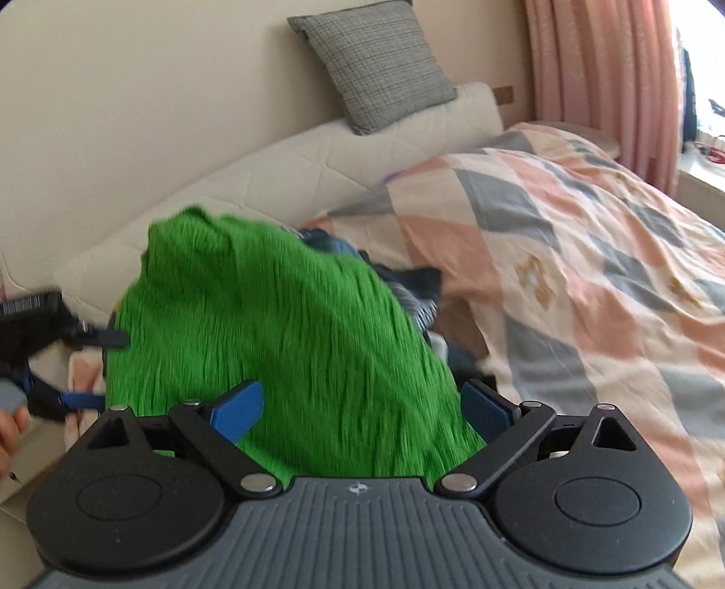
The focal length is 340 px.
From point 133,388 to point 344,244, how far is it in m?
0.275

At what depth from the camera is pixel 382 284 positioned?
0.277 m

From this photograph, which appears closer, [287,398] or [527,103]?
[287,398]

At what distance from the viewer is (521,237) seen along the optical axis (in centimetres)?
45.0

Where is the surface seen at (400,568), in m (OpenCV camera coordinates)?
(0.006, 0.037, 0.037)

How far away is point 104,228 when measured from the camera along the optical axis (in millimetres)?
664

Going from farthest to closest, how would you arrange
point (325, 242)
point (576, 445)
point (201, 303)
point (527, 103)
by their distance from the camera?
point (527, 103), point (325, 242), point (201, 303), point (576, 445)

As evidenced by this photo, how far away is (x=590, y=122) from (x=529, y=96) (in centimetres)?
33.5

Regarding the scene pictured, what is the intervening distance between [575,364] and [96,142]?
3.530 ft

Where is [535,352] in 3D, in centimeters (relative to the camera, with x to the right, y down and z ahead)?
(24.7, 6.5, 43.0)

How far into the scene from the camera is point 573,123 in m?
1.152

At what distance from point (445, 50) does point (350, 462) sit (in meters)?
1.293

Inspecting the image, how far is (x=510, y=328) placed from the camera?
0.434 m

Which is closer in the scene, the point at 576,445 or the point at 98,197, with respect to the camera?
the point at 576,445

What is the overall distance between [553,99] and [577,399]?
148.6 centimetres

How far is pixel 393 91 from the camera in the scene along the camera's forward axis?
77.6 cm

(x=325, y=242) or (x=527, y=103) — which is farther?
(x=527, y=103)

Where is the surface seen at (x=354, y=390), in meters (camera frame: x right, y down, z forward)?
(-0.005, 0.055, 0.218)

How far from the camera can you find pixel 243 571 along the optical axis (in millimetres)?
35

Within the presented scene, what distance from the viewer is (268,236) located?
0.907ft

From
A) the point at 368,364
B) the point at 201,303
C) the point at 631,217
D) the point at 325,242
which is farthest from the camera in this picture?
the point at 631,217

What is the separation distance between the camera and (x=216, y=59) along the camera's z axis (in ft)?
2.041

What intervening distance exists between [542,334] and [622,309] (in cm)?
16.1
